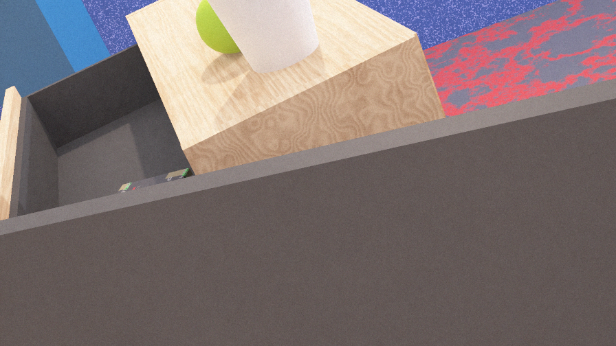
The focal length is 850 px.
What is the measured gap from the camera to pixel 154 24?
0.987m

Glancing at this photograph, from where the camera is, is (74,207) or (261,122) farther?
(261,122)

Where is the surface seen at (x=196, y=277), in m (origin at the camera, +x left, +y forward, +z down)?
(0.067, 0.510, 0.063)

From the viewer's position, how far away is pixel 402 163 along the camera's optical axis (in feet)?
1.421

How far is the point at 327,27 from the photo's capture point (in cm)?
73.6

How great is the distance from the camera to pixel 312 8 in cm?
80.0

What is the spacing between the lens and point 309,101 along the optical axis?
632 millimetres

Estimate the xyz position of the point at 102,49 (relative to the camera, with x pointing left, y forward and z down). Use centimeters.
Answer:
(44.4, 183.1, -26.8)

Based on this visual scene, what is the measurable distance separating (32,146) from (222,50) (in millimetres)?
304

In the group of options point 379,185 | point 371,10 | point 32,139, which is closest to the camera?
point 379,185

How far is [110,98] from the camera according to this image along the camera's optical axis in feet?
3.566

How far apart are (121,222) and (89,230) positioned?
24mm

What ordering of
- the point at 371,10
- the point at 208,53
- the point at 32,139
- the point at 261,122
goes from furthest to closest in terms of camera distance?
the point at 32,139, the point at 208,53, the point at 371,10, the point at 261,122

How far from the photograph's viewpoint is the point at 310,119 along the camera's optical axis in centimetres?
63.7

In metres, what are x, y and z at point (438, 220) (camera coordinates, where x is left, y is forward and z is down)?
(-0.069, 0.447, 0.025)

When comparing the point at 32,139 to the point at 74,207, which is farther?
the point at 32,139

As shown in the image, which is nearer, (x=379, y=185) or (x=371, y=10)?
(x=379, y=185)

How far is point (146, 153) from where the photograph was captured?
95.5cm

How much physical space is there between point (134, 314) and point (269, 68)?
24.4 centimetres

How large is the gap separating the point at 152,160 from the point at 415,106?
0.374m

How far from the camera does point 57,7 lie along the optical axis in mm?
1718

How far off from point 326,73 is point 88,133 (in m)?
0.544

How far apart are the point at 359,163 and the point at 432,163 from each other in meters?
0.038
